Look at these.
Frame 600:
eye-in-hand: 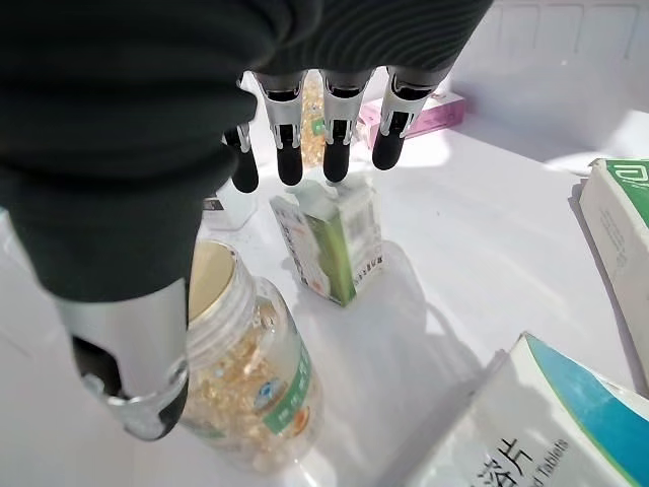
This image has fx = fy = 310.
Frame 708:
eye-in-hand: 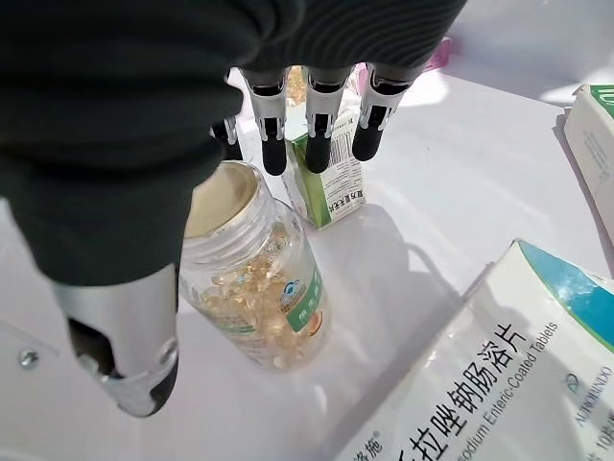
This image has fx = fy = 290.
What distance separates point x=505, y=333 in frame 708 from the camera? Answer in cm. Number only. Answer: 10.4
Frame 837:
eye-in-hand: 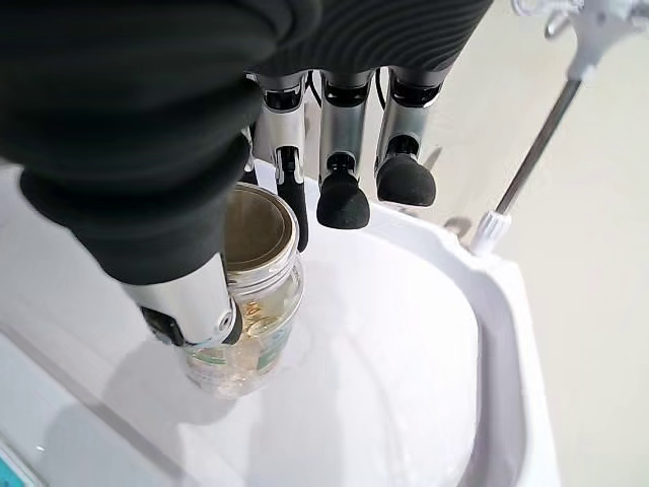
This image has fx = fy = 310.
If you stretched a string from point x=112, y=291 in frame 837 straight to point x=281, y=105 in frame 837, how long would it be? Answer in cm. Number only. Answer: 27.7
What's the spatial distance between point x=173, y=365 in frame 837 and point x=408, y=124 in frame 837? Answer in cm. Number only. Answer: 24.2
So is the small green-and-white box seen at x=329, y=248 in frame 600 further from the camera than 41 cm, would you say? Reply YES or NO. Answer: NO
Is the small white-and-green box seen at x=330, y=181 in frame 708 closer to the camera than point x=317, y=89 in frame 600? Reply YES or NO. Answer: YES
